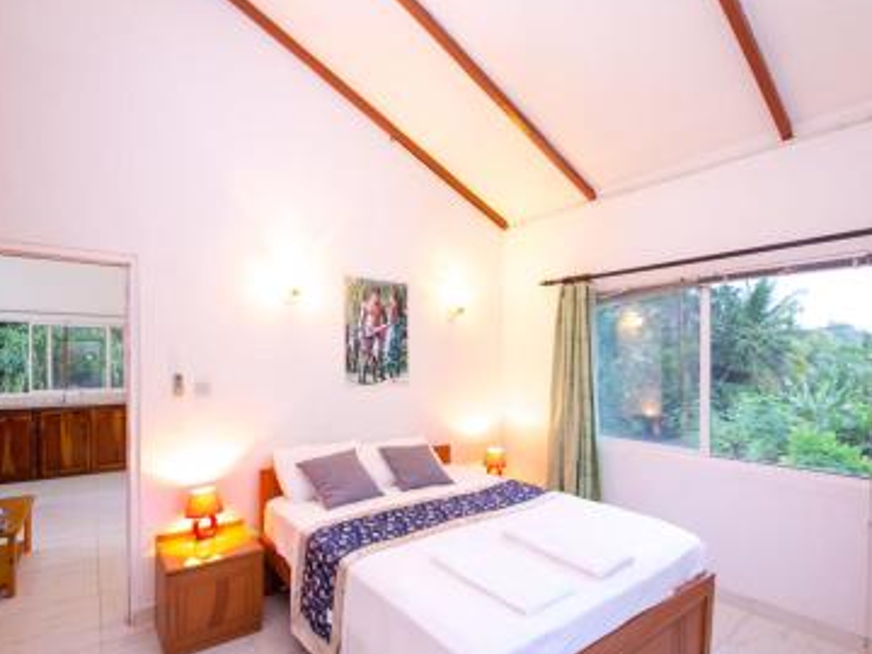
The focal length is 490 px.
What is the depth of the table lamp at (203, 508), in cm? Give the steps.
Edges: (203, 484), (203, 538)
True span ≈ 30.0 cm
Span in pixels = 538 - 484 = 54 px
Distance from the camera = focal length · true span / span in pixels = 490 · 30.0 / 54 = 272.2 cm
